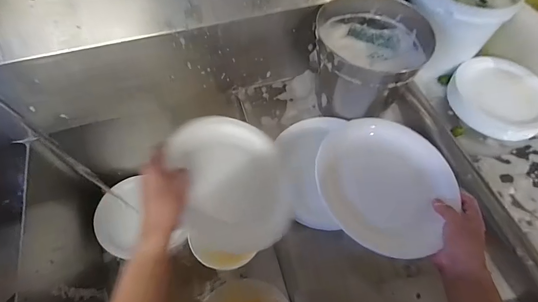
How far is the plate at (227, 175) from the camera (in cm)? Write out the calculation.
Edge pixels: (225, 116), (225, 252)
Real span ≈ 22.8 cm
Span in pixels = 252 - 116 = 136 px
Focal length ≈ 310 px
Distance from the camera = focal length × real span / span in pixels = 310 × 22.8 / 136 = 52.0 cm
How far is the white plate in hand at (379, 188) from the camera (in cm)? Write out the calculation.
Edge pixels: (318, 188), (459, 188)
Real span ≈ 22.2 cm
Span in pixels = 459 - 318 = 141 px
Distance from the camera = focal length × real span / span in pixels = 310 × 22.2 / 141 = 48.8 cm
